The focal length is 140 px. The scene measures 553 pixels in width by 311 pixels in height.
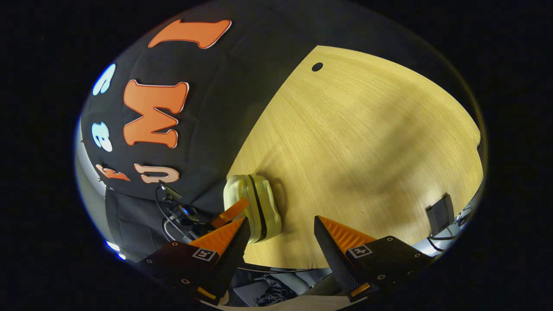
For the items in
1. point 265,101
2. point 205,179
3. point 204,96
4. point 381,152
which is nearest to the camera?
point 381,152

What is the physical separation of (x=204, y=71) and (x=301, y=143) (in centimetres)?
46.5

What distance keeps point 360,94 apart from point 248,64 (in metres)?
0.424

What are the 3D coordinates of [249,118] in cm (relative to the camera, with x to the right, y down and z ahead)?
(-13.7, -23.3, 64.9)

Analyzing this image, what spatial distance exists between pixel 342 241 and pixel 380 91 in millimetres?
351

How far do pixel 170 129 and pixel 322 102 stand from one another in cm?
61.9

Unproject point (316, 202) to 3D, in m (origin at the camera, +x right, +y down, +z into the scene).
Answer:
(0.107, 0.132, 0.347)

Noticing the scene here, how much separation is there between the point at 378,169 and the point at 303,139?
25.8cm

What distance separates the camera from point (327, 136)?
1.176 feet

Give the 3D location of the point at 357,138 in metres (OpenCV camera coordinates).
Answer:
(0.192, -0.057, 0.282)

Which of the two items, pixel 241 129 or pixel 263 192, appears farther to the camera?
pixel 241 129

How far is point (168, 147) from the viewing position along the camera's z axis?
52.7 centimetres

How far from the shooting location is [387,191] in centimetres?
20.3

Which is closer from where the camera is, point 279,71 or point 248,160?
point 279,71

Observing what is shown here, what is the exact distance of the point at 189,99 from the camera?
1.357ft

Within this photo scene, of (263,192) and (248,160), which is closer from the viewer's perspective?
(263,192)

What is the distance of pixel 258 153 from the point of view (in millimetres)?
647

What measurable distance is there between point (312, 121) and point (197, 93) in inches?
17.58

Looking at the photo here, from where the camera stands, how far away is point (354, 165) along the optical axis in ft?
0.917

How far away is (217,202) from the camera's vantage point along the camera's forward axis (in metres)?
1.007

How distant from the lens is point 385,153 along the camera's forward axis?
0.221m

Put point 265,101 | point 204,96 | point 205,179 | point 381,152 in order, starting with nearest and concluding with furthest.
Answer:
1. point 381,152
2. point 204,96
3. point 265,101
4. point 205,179

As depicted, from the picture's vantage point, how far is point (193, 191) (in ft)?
2.748
